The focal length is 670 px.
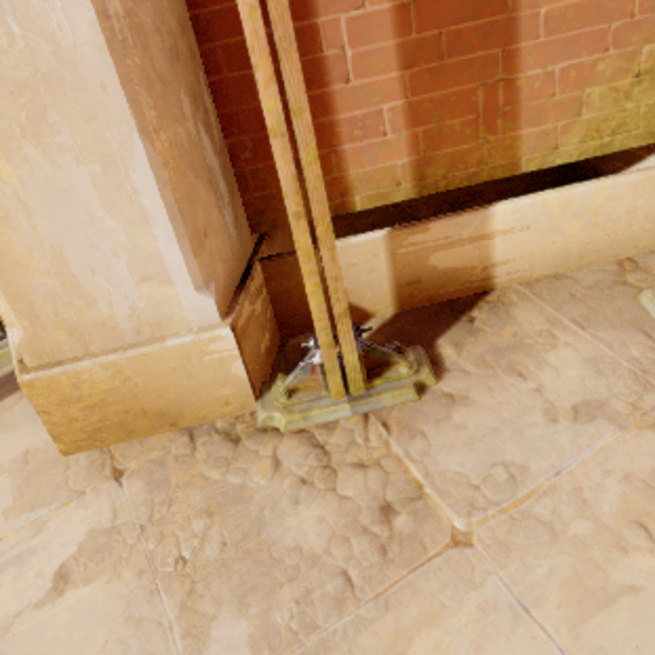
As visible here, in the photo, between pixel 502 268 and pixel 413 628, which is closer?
pixel 413 628

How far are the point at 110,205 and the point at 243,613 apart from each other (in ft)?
3.95

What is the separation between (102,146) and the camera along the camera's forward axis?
1.79m

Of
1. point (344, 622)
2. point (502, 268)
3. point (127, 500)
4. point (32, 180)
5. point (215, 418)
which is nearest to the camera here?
point (32, 180)

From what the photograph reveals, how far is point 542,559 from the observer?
2.00 metres

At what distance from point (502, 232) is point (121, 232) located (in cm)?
143

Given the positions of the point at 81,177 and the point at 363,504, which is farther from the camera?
the point at 363,504

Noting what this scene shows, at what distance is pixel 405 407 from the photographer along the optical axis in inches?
95.8

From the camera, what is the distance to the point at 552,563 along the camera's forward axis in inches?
78.1

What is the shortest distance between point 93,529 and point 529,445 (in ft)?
4.66

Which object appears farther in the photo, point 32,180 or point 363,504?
point 363,504

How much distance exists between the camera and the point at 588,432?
2.25m

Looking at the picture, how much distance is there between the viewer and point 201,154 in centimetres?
207

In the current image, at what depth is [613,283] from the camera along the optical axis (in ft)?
8.84

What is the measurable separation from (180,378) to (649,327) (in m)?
1.69

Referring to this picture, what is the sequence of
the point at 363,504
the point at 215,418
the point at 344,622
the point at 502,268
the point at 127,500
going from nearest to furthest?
the point at 344,622, the point at 363,504, the point at 127,500, the point at 215,418, the point at 502,268

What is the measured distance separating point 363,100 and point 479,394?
110 cm

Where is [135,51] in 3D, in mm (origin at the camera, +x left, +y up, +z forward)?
(507, 732, 1668)

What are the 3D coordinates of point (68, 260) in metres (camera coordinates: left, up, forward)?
(0.79, 0.22, 2.02)

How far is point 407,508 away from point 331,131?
125 centimetres

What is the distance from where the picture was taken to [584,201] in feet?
8.39

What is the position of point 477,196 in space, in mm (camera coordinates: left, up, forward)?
(-733, 661, 3264)

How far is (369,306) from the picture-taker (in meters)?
2.73
